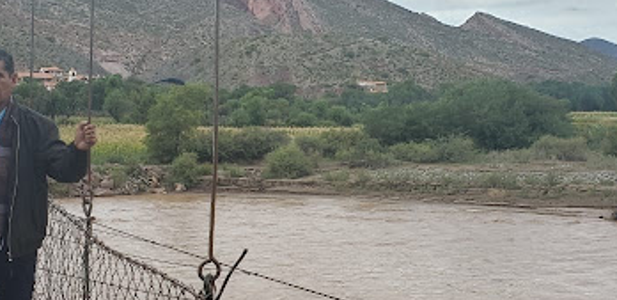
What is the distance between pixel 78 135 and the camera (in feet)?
7.90

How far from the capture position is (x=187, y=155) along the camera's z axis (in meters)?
23.0

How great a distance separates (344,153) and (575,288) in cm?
1587

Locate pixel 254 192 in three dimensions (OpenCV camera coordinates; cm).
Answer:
(-127, 100, 2209)

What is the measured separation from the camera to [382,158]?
87.8 feet

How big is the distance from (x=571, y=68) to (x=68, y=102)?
142 ft

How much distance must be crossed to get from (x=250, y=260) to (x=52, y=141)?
35.1 ft

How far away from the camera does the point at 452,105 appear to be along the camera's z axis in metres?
29.4

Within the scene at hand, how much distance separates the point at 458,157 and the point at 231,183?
7.75 metres

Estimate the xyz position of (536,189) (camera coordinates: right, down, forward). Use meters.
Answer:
(5.05, 0.87, 20.83)

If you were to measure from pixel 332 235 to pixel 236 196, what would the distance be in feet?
20.3

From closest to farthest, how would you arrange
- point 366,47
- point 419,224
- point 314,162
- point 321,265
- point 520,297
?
point 520,297 < point 321,265 < point 419,224 < point 314,162 < point 366,47

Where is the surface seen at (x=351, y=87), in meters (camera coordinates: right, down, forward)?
(2.22, -3.18, 48.11)

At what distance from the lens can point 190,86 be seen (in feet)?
89.4

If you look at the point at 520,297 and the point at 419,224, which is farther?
the point at 419,224

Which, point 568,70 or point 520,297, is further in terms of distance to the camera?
point 568,70

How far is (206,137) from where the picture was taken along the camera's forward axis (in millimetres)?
24833

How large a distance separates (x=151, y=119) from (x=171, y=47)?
3130 cm

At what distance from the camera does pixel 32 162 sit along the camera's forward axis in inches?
96.0

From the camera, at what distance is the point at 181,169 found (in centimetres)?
2232

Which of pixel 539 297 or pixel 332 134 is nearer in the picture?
pixel 539 297

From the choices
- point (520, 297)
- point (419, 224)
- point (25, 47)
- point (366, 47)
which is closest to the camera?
point (520, 297)

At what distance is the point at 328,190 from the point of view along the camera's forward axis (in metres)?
22.1
